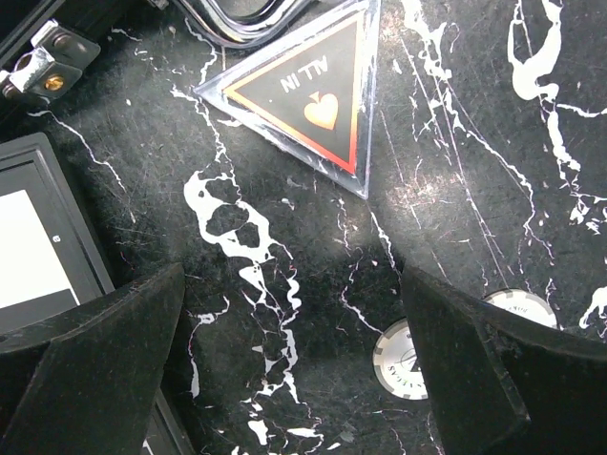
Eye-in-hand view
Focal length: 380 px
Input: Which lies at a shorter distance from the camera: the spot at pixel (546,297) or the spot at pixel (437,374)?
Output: Comparing how far the spot at pixel (546,297) and the spot at pixel (437,374) are from the camera, the nearer is the spot at pixel (437,374).
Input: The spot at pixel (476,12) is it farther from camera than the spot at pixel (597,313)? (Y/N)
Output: N
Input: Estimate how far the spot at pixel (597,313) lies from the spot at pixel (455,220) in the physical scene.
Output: In the real scene, the spot at pixel (455,220) and the spot at pixel (597,313) are separated by 79 mm, point to point.
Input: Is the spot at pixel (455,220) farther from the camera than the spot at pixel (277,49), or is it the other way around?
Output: Ranking the spot at pixel (455,220) and the spot at pixel (277,49) by depth, the farther comes out as the spot at pixel (455,220).
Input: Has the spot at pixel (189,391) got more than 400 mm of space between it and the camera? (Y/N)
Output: N
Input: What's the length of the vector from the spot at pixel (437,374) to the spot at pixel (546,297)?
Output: The spot at pixel (437,374) and the spot at pixel (546,297) sit about 81 mm from each other.
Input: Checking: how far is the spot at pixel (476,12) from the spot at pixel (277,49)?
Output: The direct distance between the spot at pixel (476,12) and the spot at pixel (277,49) works out to 73 mm.
